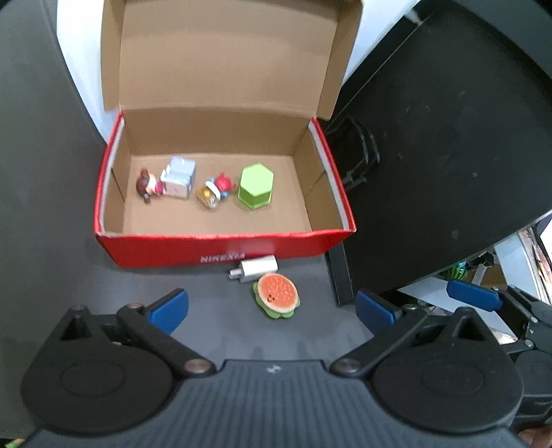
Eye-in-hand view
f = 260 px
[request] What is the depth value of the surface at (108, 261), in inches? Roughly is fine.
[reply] 13 inches
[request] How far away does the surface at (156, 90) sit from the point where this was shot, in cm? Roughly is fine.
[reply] 30 centimetres
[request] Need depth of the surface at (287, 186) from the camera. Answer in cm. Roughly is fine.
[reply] 42 centimetres
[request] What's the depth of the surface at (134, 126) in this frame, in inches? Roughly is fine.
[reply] 13 inches
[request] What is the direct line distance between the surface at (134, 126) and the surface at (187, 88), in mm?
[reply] 96 millimetres
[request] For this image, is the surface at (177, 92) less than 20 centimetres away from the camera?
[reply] No
